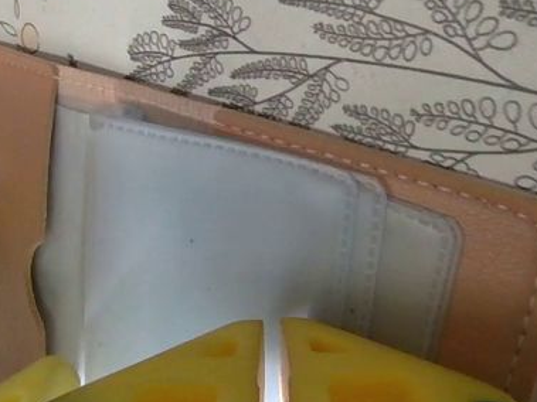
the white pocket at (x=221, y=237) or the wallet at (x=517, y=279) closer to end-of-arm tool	The white pocket.
